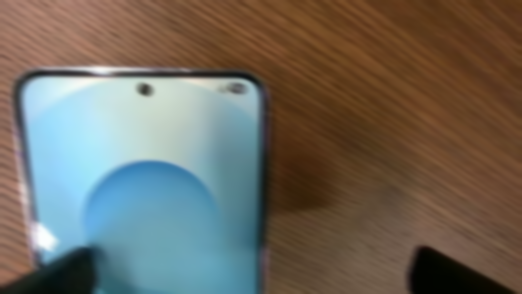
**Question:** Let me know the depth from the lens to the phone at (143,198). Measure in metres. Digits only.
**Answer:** 0.096

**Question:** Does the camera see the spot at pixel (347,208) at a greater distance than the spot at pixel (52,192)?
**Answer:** yep

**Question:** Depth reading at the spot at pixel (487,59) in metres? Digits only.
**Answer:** 0.119

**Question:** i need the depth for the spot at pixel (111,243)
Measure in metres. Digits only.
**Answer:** 0.097

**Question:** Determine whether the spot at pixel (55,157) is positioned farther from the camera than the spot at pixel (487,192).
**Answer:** nope

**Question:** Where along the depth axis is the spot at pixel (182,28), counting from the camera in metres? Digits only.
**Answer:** 0.098

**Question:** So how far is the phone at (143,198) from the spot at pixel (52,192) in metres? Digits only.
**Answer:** 0.025

